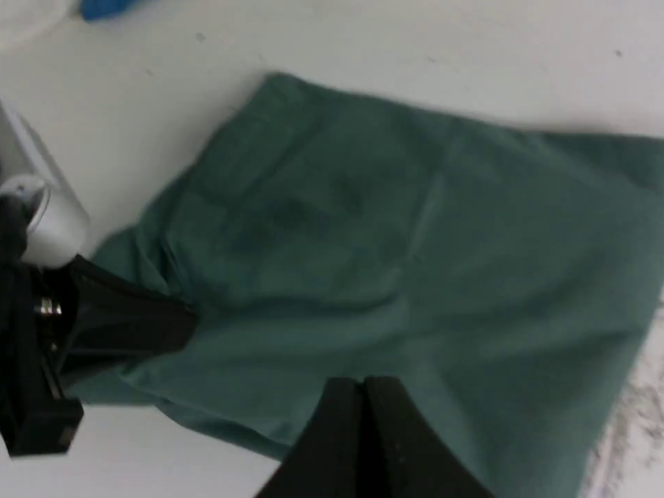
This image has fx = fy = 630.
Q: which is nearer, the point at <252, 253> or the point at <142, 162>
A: the point at <252, 253>
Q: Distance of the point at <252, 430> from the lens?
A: 39.3cm
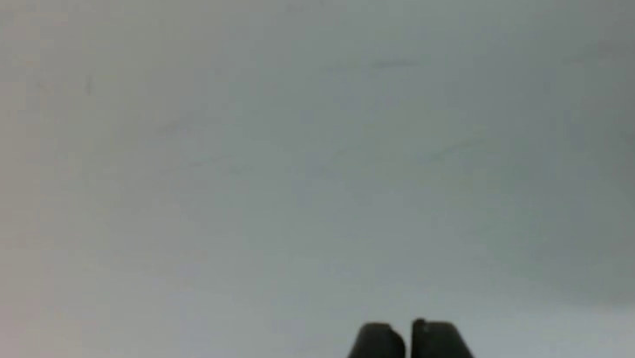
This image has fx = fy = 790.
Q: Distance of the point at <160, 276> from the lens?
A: 26.8cm
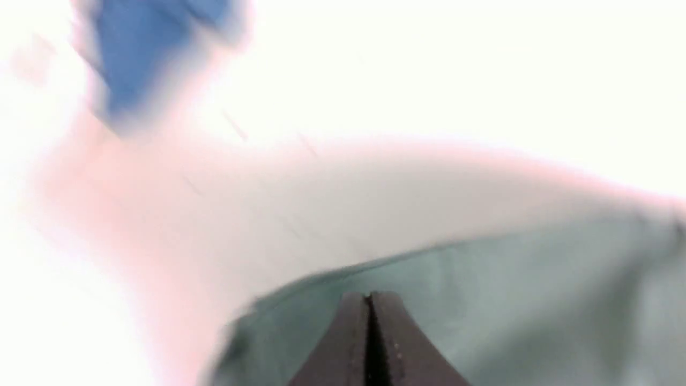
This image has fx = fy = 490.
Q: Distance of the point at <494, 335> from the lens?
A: 23.2cm
